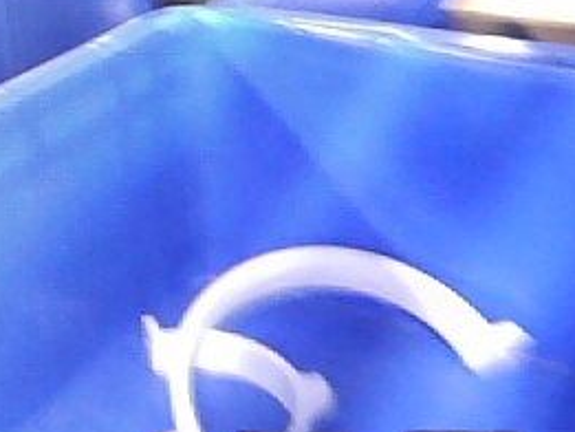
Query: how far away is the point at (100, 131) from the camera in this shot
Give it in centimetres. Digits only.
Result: 52.0
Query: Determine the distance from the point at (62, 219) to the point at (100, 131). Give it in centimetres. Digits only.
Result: 4.6
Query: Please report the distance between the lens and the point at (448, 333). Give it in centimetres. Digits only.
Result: 56.7
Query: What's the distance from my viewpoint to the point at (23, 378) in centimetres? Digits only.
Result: 50.7
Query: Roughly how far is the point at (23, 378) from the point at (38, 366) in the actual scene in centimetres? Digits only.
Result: 1.0
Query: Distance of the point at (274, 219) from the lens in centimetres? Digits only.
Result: 61.5
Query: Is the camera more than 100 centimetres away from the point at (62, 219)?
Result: No.
